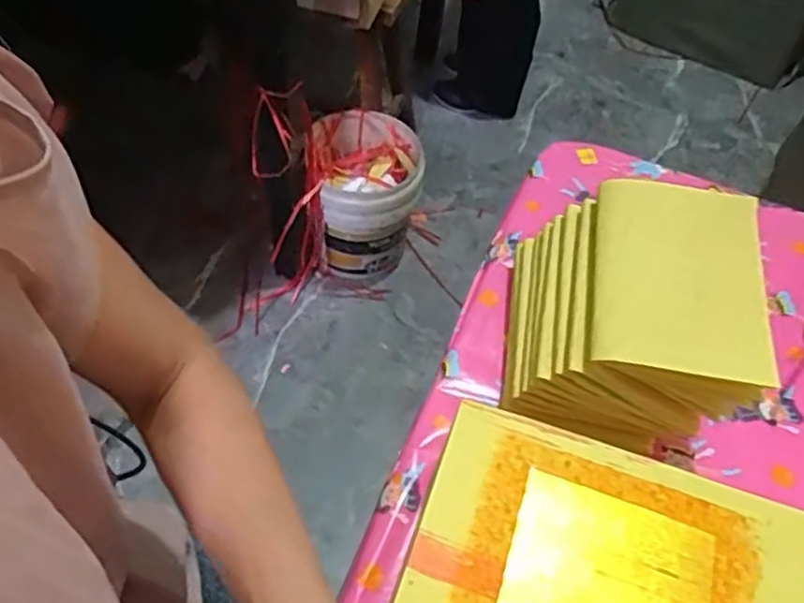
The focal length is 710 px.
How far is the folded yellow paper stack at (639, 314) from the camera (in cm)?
50.9
